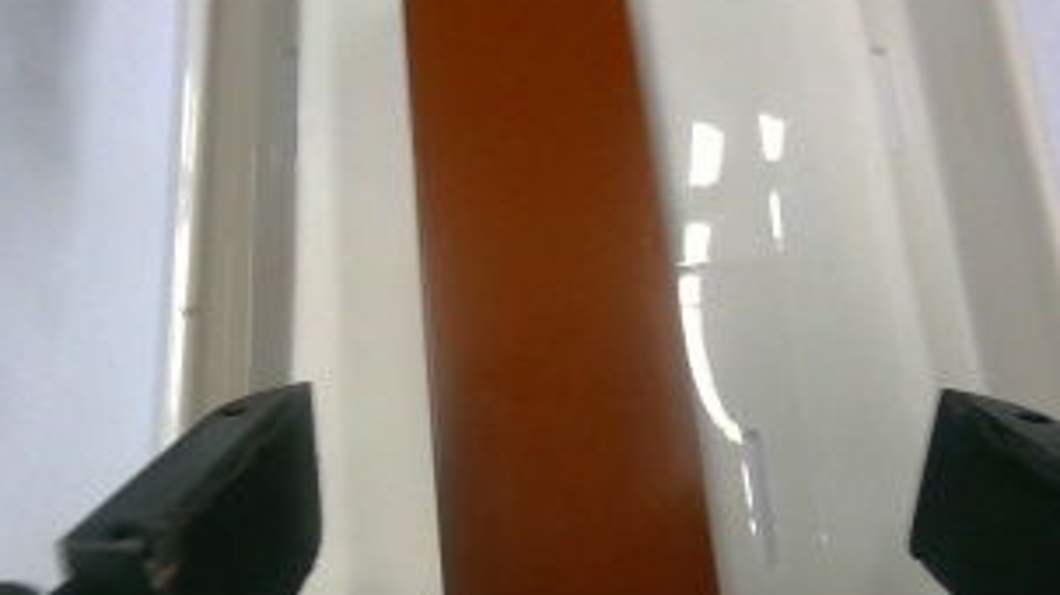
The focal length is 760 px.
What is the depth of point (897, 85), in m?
0.222
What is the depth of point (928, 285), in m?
0.210
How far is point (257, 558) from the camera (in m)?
0.079
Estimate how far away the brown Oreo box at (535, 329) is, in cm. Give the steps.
Real size: about 4.7 cm
Opposite edges: (430, 339), (681, 317)
Size in pixels = sqrt((681 - 430)^2 + (339 - 317)^2) = 252 px
Depth = focal length * real size / size in pixels = 760 * 4.7 / 252 = 14.2 cm
